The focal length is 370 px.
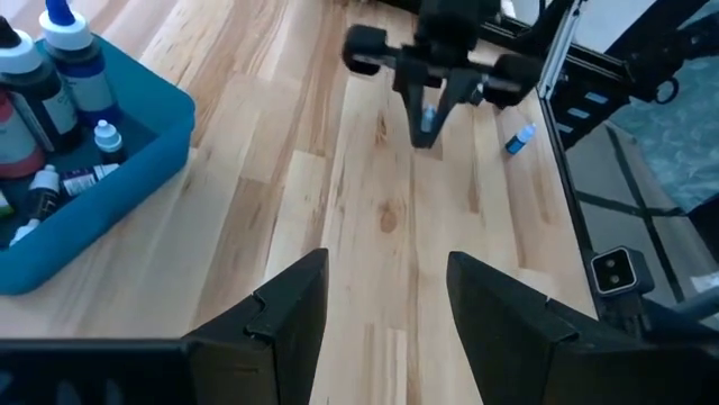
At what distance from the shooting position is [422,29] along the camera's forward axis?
35.8cm

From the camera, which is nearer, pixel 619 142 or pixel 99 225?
pixel 99 225

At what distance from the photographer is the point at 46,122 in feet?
0.904

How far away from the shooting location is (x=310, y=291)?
7.7 centimetres

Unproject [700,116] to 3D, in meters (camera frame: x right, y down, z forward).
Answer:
(1.997, -0.532, 2.126)

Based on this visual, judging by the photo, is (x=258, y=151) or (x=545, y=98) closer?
(x=258, y=151)

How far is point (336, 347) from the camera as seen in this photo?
0.304 m

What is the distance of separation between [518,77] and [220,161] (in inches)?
11.92

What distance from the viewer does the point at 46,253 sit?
23.8 cm

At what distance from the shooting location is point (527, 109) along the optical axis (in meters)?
0.594

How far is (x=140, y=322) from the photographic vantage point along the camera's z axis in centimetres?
26.7

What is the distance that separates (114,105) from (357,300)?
28.1 cm

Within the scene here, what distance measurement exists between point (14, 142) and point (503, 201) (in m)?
0.477

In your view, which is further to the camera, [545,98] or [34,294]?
[545,98]

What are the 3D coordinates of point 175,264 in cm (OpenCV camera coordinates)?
(-15.3, 4.8, 29.6)

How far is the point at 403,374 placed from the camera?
12.20 inches

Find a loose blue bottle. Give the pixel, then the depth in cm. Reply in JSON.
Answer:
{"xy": [519, 140], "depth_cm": 49.7}

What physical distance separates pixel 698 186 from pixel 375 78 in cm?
251.0
